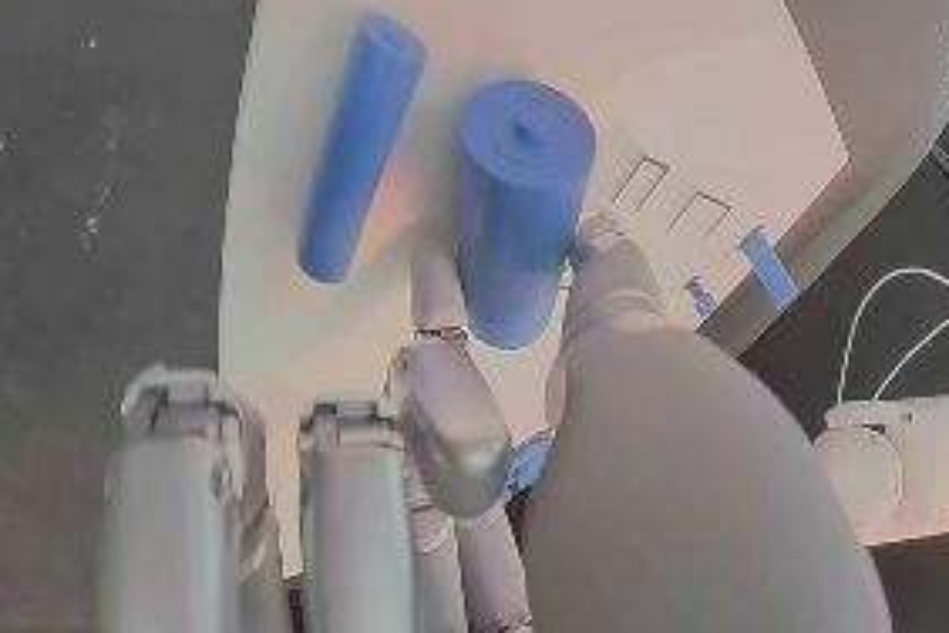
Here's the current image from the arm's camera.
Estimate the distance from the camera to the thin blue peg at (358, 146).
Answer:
8.1 centimetres
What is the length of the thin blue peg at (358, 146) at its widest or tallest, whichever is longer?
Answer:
5.0 centimetres
